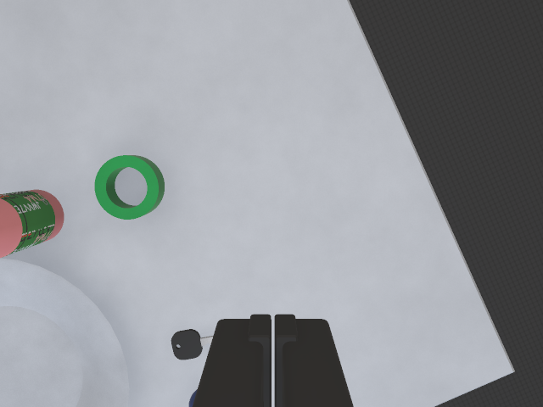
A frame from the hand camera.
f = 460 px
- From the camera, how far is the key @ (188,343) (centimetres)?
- Looks like 38 cm.
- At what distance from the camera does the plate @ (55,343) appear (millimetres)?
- It's roughly 381 mm from the lens.
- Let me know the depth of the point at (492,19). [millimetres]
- Approximately 1155 mm.
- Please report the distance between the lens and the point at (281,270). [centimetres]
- Depth: 38 cm.
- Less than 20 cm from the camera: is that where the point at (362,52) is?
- No.
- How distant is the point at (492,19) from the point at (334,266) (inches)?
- Around 42 in, point to point.
